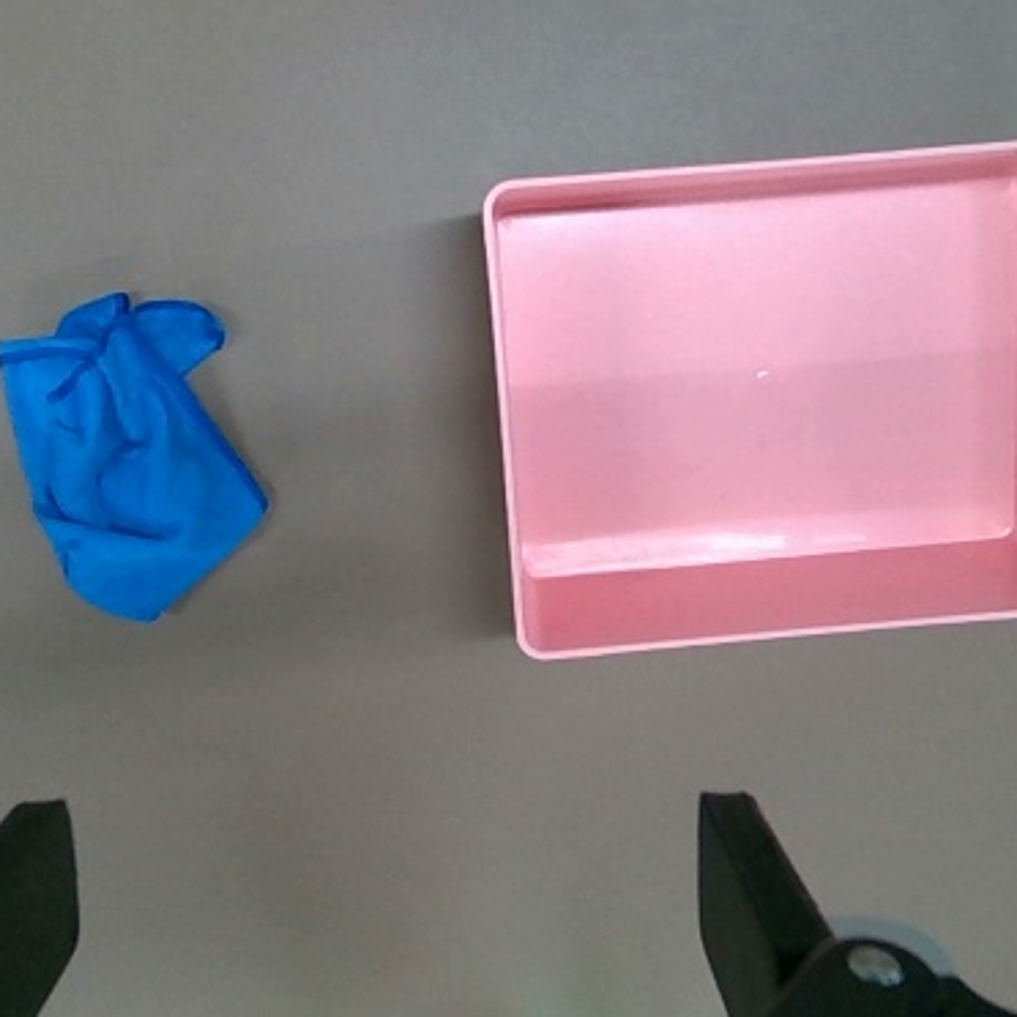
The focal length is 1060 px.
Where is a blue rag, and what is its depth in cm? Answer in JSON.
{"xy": [143, 496], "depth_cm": 60.9}
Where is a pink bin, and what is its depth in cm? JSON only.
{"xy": [818, 392], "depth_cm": 61.8}
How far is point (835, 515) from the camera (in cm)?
63.2
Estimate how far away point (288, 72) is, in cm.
58.8
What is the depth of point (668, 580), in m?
0.620
